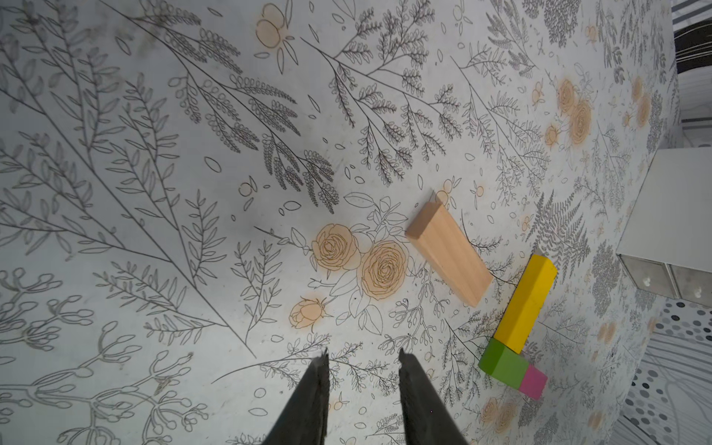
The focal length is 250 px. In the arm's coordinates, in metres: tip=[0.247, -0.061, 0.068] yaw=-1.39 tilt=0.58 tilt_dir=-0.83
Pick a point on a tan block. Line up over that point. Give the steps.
Tan block: at (448, 253)
Going straight down, the gripper lands at: (308, 298)
Error right in the image ≈ 0.097 m
Error up in the image ≈ 0.016 m
Image right, in the arm's axes = (cos(yaw), sin(yaw)) = (cos(-1.39), sin(-1.39)) = (0.180, -0.984)
Image up, in the arm's axes = (-sin(yaw), cos(yaw)) = (0.984, 0.180)
Move = error right × image right + error up × image up = 0.097 × (0.180, -0.984) + 0.016 × (0.984, 0.180) = (0.033, -0.093) m
Target = tip + move = (0.247, -0.061) + (0.033, -0.093) = (0.280, -0.154) m
Length of the move = √(0.033² + (-0.093)²) = 0.099 m
Already lined up (within 0.02 m)? 0.099 ≥ 0.02, so no
